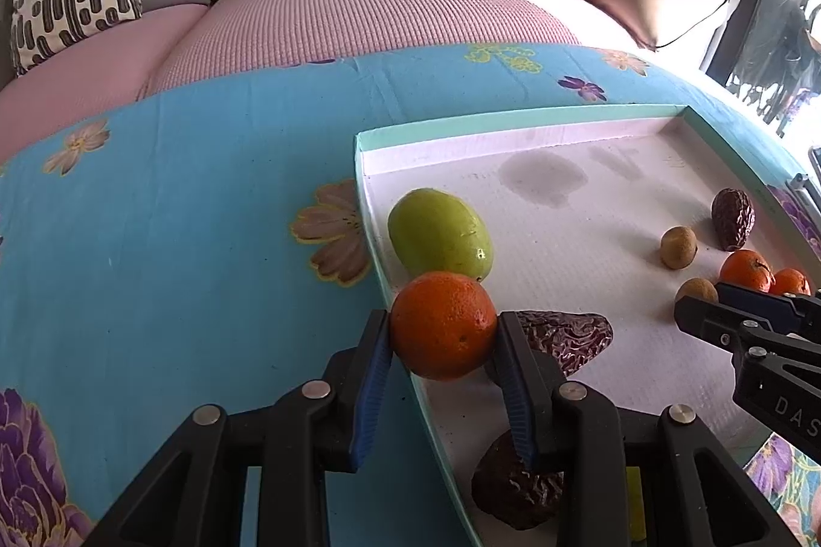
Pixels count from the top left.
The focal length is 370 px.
For the orange seen at (444, 316) to get to the blue cloth seen at (132, 275), it must be dragged across the image to the left.
toward the orange seen at (444, 316), the camera-relative depth direction for the blue cloth seen at (132, 275): closer
